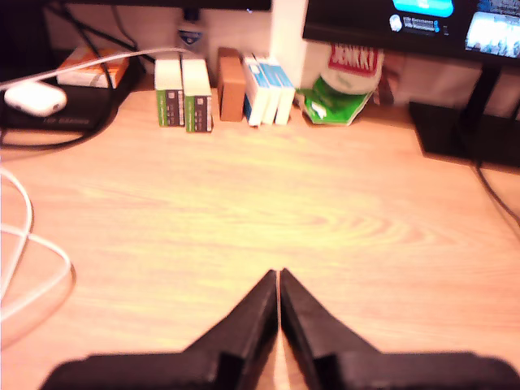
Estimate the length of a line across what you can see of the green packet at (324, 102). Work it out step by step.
Real size ~ 8.6 cm
Opposite edges: (303, 96), (358, 113)
Size in the image = sqrt((358 - 303)**2 + (113 - 96)**2) = 58 px
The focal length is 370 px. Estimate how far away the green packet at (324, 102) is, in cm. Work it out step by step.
Distance from the camera = focal length * real size / size in the image = 370 * 8.6 / 58 = 54.9 cm
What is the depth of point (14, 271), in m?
0.259
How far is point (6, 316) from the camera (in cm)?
22.6
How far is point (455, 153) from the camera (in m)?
0.478
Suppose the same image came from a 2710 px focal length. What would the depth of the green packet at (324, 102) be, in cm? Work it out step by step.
Distance from the camera = focal length * real size / size in the image = 2710 * 8.6 / 58 = 401.8 cm
